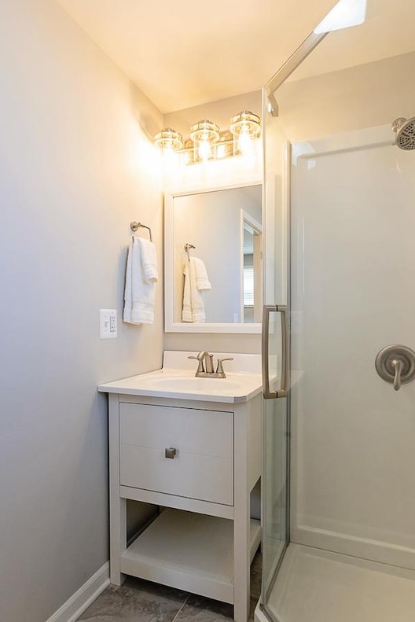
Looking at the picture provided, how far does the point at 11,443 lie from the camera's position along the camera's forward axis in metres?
1.06

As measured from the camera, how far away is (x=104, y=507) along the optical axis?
1421 mm

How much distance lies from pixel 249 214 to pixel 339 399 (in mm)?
1033

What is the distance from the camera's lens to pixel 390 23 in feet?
4.23

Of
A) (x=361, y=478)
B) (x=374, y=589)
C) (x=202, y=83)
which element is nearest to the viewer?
(x=374, y=589)

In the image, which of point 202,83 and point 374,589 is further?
point 202,83

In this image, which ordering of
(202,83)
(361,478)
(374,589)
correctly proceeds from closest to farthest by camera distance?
(374,589) < (361,478) < (202,83)

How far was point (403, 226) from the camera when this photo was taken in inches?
57.4

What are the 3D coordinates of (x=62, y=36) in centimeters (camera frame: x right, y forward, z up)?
(-54, 136, 101)

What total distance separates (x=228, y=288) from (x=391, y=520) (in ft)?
4.45

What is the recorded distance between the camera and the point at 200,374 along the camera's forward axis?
1742 millimetres

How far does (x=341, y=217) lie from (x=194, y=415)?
112 cm

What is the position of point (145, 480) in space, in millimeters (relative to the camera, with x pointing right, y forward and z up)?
(-257, 1380, -715)

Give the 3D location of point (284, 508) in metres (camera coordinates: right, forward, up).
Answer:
(0.37, 1.55, -0.95)

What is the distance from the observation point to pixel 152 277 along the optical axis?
1666 mm

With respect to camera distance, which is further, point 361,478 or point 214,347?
point 214,347

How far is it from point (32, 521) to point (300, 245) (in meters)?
1.54

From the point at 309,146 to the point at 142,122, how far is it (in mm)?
861

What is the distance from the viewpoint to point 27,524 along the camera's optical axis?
3.58ft

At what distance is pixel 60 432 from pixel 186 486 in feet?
1.73

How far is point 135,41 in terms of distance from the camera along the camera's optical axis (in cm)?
154

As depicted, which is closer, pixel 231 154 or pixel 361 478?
pixel 361 478

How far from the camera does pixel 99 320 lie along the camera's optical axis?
148cm
